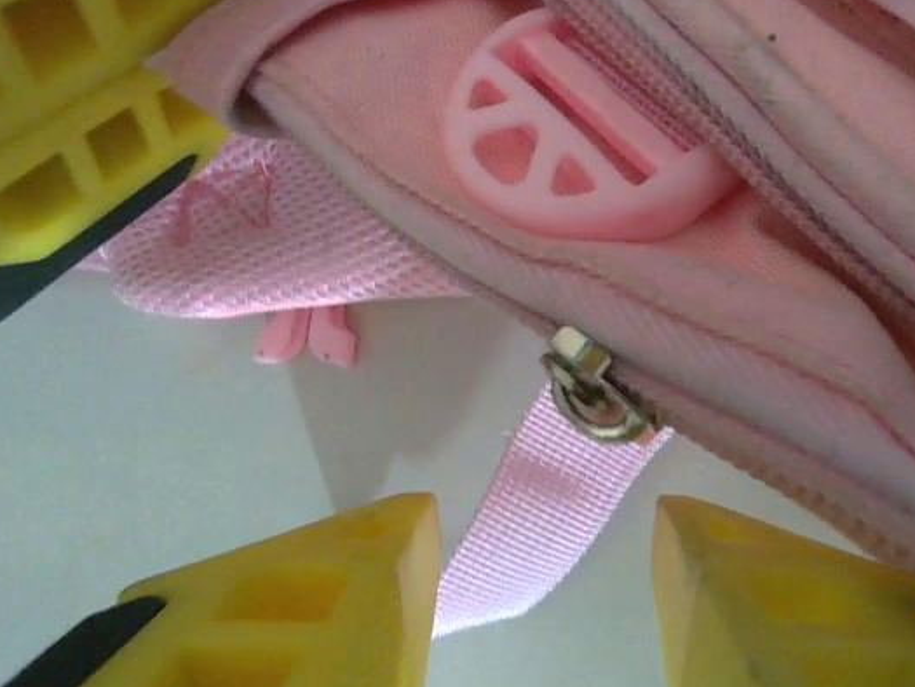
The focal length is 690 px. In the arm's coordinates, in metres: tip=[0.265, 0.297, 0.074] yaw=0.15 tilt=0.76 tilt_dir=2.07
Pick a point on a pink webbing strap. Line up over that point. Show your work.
Pink webbing strap: at (528, 525)
Where the gripper would land: (604, 511)
Error right in the image ~ -0.013 m
Error up in the image ~ -0.002 m
Image right, in the arm's axes = (cos(yaw), sin(yaw)) = (cos(0.15), sin(0.15)) = (0.989, 0.149)
Image up, in the arm's axes = (-sin(yaw), cos(yaw)) = (-0.149, 0.989)
Move = error right * image right + error up * image up = -0.013 * (0.989, 0.149) + (-0.002) * (-0.149, 0.989) = (-0.013, -0.004) m
Goal = tip + move = (0.265, 0.297) + (-0.013, -0.004) = (0.252, 0.293) m
Distance to move = sqrt((-0.013)**2 + (-0.004)**2) = 0.014 m
Lined up to begin with (within 0.02 m)? 0.014 < 0.02, so yes
